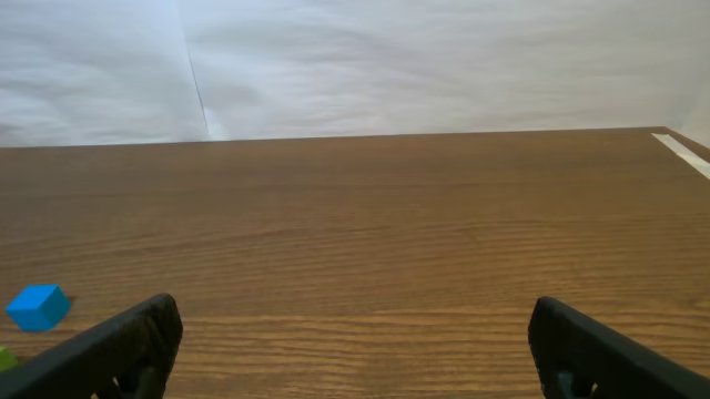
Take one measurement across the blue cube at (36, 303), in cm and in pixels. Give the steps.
Real size: about 4.1 cm
Edge pixels: (24, 289), (55, 326)
Apparent size = sqrt((55 - 24)^2 + (326 - 289)^2) = 48 px
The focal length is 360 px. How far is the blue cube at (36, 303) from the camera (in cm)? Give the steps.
Distance from the camera = focal length * real size / apparent size = 360 * 4.1 / 48 = 30.7 cm
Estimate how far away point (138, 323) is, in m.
0.084
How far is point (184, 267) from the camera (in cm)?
37.3
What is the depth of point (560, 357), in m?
0.082
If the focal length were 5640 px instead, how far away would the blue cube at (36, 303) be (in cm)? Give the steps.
Distance from the camera = focal length * real size / apparent size = 5640 * 4.1 / 48 = 481.7 cm
